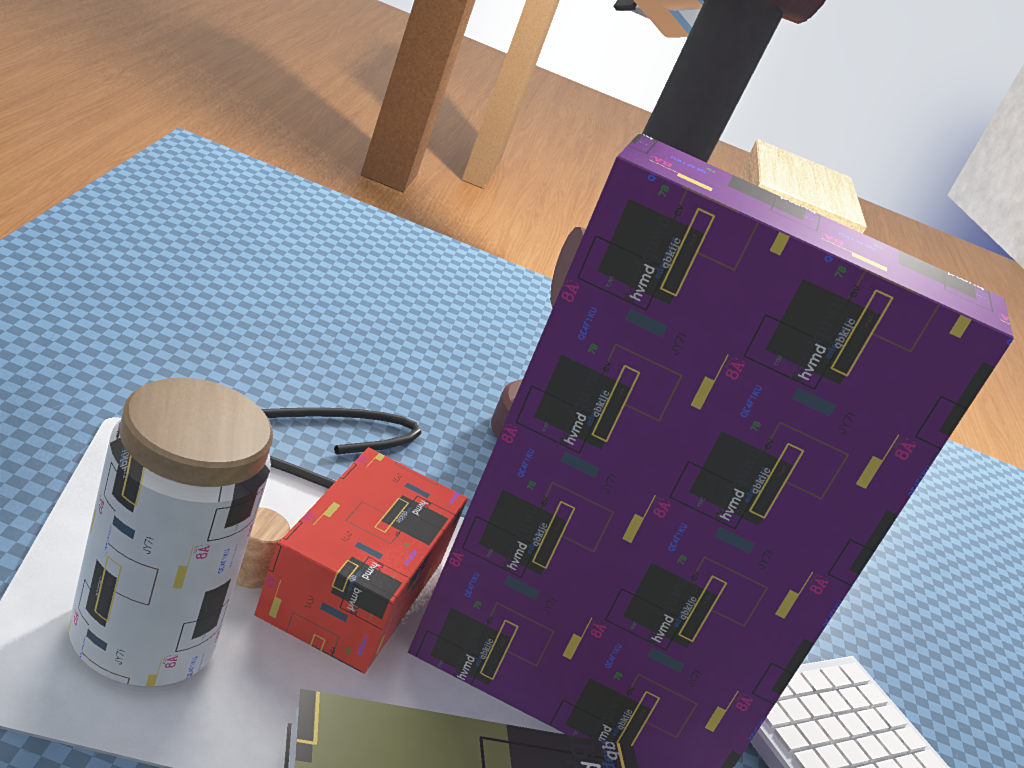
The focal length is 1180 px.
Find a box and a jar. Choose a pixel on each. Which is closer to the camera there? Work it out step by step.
Box: at (360, 559), depth ~ 66.5 cm
Jar: at (169, 530), depth ~ 55.2 cm
Comparison: 55.2 < 66.5
Answer: jar
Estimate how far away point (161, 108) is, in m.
3.241
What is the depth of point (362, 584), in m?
0.648
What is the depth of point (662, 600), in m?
0.631
